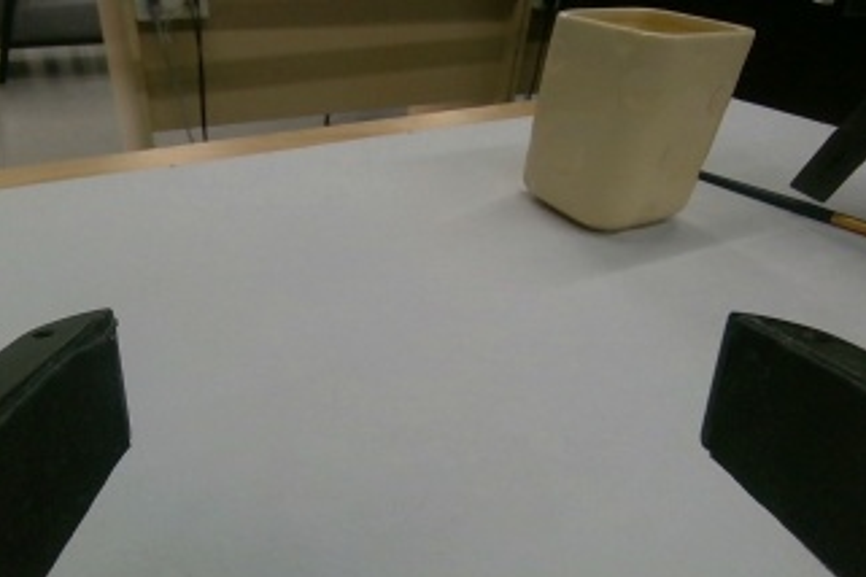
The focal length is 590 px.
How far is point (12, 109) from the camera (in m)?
2.757
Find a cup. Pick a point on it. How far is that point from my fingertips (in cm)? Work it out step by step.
Where the fingertips would meet: pixel (405, 334), depth ≈ 11.2 cm
Cup: pixel (646, 63), depth ≈ 29.2 cm
Ahead = object depth − fingertip depth = 29.2 − 11.2 = 18.0 cm
Right of the fingertips ≈ 13.7 cm
Down from the fingertips ≈ -13.3 cm
Straight-line distance = √(ahead² + right² + down²) = √(18.0² + 13.7² + (-13.3)²) = 26.2 cm
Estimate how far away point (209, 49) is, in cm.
148.8
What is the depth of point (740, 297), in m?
0.300
